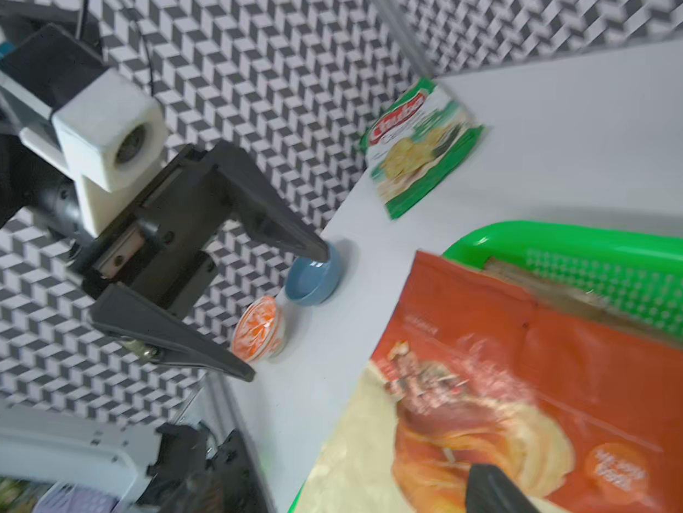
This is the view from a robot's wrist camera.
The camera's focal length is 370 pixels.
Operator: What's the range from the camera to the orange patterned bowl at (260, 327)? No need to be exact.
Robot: Approximately 615 mm
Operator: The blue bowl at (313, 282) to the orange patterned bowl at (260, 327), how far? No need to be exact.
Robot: Approximately 116 mm
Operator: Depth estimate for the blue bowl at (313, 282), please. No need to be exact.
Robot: Approximately 640 mm
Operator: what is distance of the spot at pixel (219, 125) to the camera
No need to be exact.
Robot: Approximately 640 mm
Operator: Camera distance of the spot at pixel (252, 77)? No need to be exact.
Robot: Approximately 648 mm
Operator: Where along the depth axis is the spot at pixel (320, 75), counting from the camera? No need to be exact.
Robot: Approximately 713 mm
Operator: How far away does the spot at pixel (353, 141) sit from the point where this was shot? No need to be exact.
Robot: Approximately 793 mm
